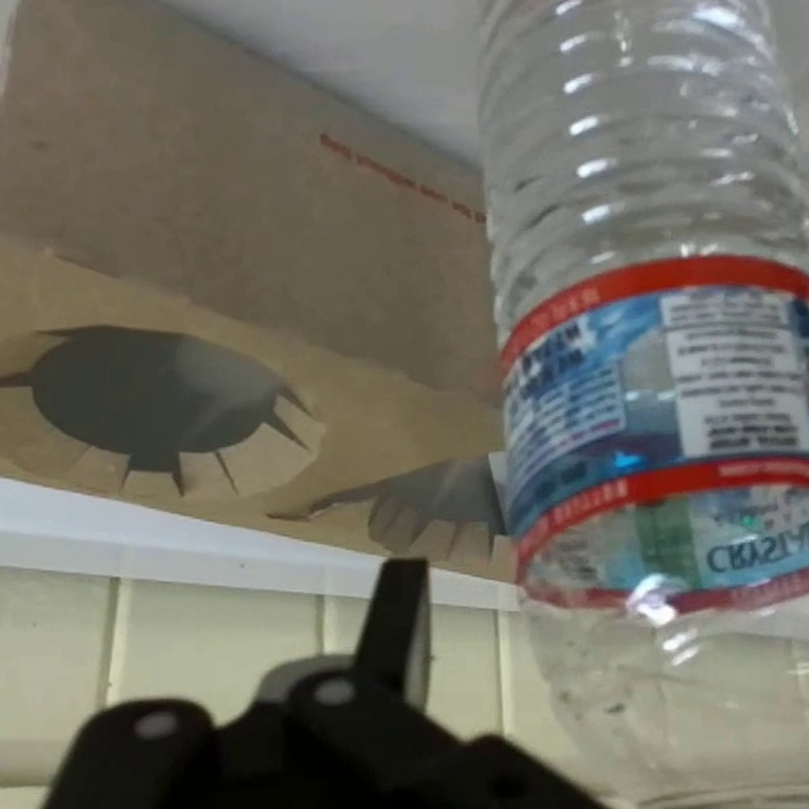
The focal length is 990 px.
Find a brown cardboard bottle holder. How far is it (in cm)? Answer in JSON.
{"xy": [99, 305], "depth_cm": 19.3}
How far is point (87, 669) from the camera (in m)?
0.380
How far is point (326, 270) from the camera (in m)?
0.217
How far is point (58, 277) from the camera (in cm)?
18.4
